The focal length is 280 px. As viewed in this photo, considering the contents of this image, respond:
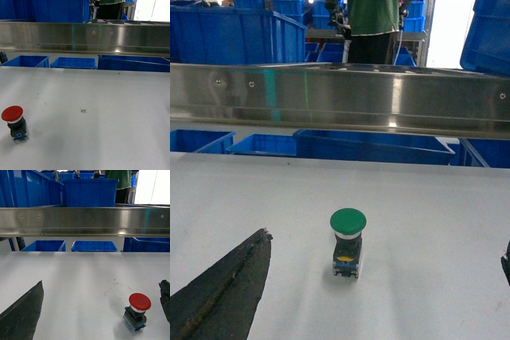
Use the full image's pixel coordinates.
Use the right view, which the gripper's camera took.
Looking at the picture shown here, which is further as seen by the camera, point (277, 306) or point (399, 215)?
point (399, 215)

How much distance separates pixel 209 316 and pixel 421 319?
10.43 inches

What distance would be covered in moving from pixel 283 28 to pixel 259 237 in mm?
1087

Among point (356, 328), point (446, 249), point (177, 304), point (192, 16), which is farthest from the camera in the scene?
point (192, 16)

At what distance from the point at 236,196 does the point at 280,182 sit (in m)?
0.073

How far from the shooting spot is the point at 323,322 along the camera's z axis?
0.913ft

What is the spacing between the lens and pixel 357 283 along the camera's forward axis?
1.041 ft

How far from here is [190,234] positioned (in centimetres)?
39.3

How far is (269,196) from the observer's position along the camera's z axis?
46.6cm

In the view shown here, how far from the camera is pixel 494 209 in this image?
43.7 centimetres

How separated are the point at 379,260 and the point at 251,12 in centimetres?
87.6

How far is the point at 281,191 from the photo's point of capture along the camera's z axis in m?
0.477

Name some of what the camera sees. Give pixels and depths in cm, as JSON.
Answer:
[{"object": "green button", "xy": [348, 240], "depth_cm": 29.7}]

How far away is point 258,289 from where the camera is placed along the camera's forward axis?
0.091 meters

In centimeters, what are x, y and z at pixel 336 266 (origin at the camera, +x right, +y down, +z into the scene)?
(-0.4, 10.7, 31.3)

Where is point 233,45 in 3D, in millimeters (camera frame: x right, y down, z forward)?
(-349, -410, 971)

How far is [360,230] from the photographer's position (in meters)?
0.296
